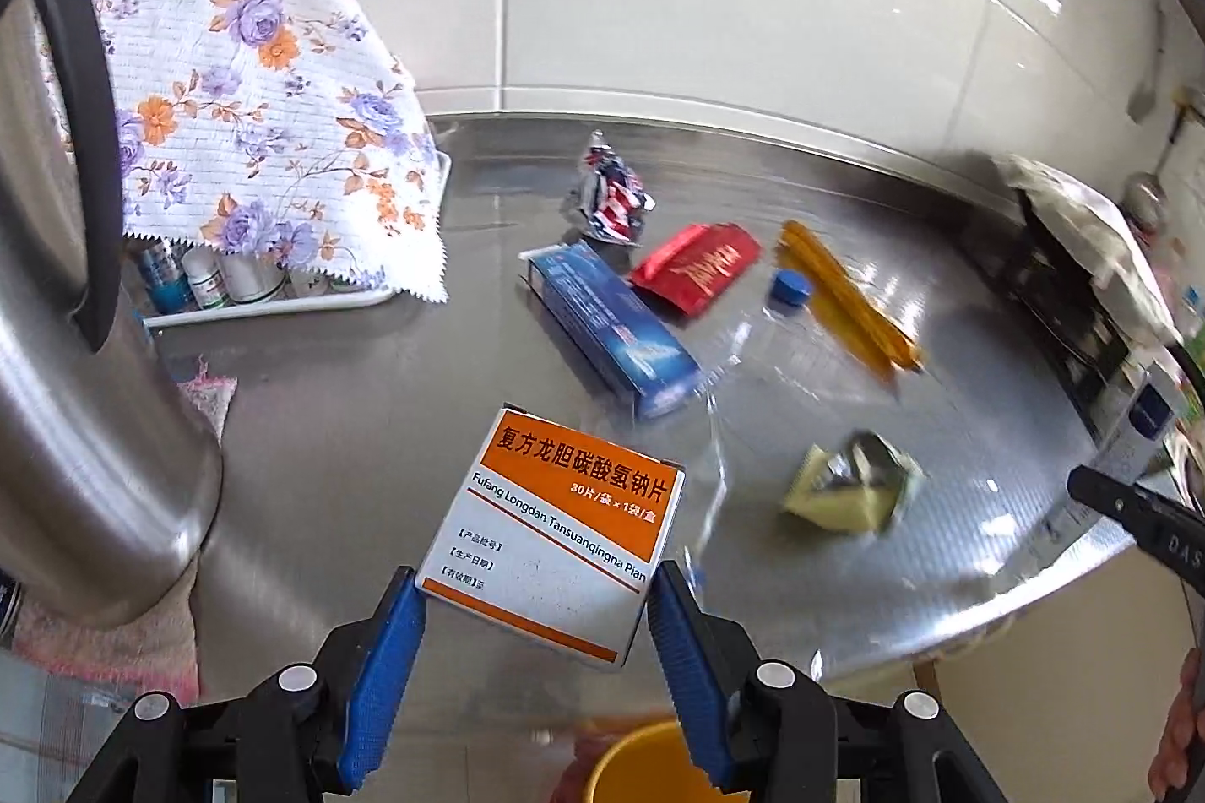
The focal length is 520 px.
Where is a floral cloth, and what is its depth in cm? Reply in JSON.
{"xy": [263, 111], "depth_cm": 26.6}
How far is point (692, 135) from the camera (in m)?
0.483
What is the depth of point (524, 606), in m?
0.110
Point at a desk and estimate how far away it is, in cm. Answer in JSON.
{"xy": [372, 415], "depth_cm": 27.8}
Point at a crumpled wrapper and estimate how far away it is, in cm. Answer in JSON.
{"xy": [609, 187], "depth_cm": 34.9}
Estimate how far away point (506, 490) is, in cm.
12.2
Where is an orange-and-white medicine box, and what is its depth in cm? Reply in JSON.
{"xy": [567, 517], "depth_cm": 11.9}
